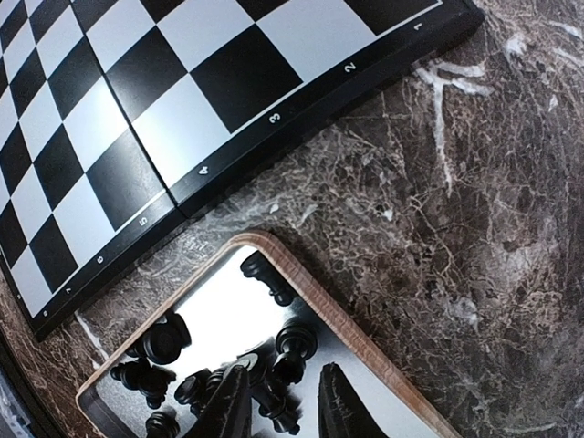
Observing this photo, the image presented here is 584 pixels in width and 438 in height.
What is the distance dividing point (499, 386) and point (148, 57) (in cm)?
22.0

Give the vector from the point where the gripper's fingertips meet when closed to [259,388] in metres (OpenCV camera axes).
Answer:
(-0.010, 0.018, 0.024)

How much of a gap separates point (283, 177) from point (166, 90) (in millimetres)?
58

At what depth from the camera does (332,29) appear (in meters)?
0.097

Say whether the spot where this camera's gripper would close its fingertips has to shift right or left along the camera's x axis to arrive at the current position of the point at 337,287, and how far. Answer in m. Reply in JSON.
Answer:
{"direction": "right", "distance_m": 0.021}

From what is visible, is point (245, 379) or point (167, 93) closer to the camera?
point (245, 379)

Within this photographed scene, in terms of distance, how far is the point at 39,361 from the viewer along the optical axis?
6.49 inches

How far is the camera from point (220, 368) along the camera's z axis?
0.445 ft

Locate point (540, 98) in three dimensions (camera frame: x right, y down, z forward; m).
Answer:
(0.113, -0.054, 0.098)

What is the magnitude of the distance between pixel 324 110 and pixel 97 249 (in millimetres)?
111

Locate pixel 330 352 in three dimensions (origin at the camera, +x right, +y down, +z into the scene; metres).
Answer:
(0.020, 0.057, 0.125)

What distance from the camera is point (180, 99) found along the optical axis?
0.356ft

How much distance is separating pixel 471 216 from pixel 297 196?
2.81 inches

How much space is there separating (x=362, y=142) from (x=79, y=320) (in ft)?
0.582

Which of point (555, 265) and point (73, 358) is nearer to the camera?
point (555, 265)

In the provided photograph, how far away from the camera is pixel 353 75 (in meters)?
0.097

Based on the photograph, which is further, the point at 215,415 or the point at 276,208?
the point at 276,208

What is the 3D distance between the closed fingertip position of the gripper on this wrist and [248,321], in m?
0.040

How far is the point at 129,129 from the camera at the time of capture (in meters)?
0.114

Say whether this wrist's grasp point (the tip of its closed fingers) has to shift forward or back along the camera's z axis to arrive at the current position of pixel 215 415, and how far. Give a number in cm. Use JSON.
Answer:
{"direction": "back", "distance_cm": 3.0}

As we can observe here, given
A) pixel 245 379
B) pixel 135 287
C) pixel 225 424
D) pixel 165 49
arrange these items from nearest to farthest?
pixel 225 424 → pixel 245 379 → pixel 165 49 → pixel 135 287

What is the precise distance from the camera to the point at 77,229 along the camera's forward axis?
0.124 m

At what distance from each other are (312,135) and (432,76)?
5.6 centimetres

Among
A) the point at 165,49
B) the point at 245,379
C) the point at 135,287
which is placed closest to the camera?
the point at 245,379

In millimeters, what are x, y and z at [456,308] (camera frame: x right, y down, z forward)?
(73, 37, 114)

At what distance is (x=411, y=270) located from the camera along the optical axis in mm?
116

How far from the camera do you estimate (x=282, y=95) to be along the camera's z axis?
10.2 cm
